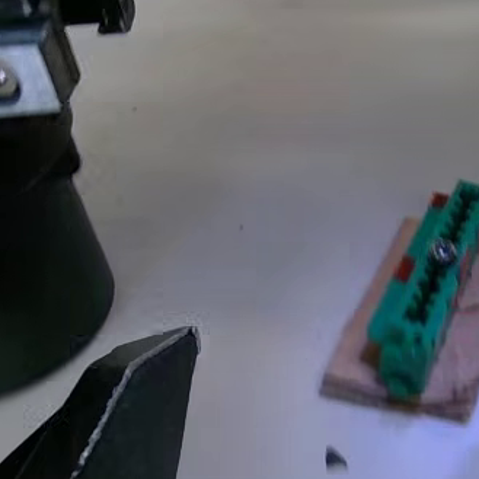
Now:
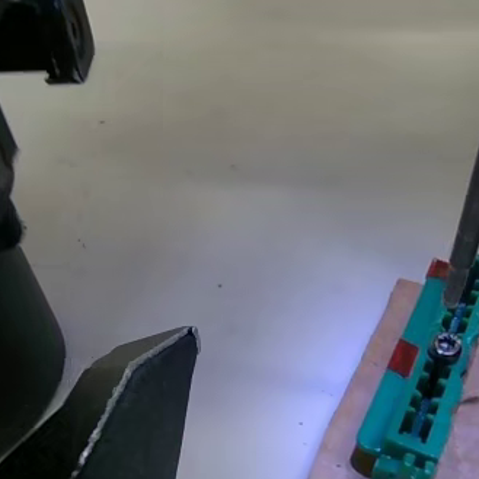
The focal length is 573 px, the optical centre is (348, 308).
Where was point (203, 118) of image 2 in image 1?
[227, 96]
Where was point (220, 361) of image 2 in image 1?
[248, 288]
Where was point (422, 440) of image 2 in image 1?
[422, 324]
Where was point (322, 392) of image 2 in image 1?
[337, 308]
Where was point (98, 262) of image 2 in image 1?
[139, 214]
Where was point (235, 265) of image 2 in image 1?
[259, 212]
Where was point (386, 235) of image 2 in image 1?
[394, 182]
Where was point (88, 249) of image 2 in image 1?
[130, 204]
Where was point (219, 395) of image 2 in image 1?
[247, 314]
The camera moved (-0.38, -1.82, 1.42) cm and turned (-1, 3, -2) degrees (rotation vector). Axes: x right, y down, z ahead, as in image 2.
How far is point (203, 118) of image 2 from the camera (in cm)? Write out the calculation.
Match in image 1: (227, 96)
Lens distortion: small
Corrected for the turn = (227, 96) rotated by (1, -3, 2) degrees = (202, 77)
Disparity in y = 77 - 118 = -41 px
Pixels from centre = 77 - 308 = -231 px
Depth = (focal length × move down - pixels from centre × move ahead) / disparity = (573 × (-1.82) - (-231) × 1.42) / (-41) = (-1042.86 - (-328.02)) / (-41) = -714.84 / (-41) = 17.4 cm
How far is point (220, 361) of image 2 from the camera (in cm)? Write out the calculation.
Match in image 1: (248, 288)
Lens distortion: small
Corrected for the turn = (248, 288) rotated by (1, -3, 2) degrees = (218, 274)
Disparity in y = 274 - 361 = -87 px
Pixels from centre = 274 - 308 = -34 px
Depth = (focal length × move down - pixels from centre × move ahead) / disparity = (573 × (-1.82) - (-34) × 1.42) / (-87) = (-1042.86 - (-48.28)) / (-87) = -994.58 / (-87) = 11.4 cm
